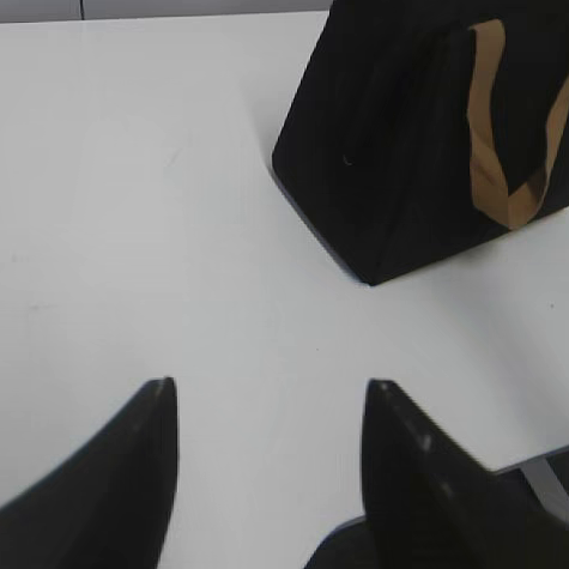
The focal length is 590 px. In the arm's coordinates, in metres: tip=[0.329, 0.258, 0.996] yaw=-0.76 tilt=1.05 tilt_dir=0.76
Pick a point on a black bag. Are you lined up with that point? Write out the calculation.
Black bag: at (454, 116)
Going straight down, the gripper lands: below the picture
Gap right in the picture ≈ 0.110 m
Gap up in the picture ≈ 0.221 m
Picture right, in the arm's axes = (cos(yaw), sin(yaw)) = (cos(-0.76), sin(-0.76)) = (0.725, -0.689)
Picture up, in the arm's axes = (-sin(yaw), cos(yaw)) = (0.689, 0.725)
Move = gap right · picture right + gap up · picture up = 0.110 · (0.725, -0.689) + 0.221 · (0.689, 0.725) = (0.232, 0.084) m
Target = tip + move = (0.329, 0.258) + (0.232, 0.084) = (0.561, 0.342) m
Length of the move = √(0.232² + 0.084²) = 0.247 m
Lined up (within 0.02 m)? 0.247 ≥ 0.02, so no
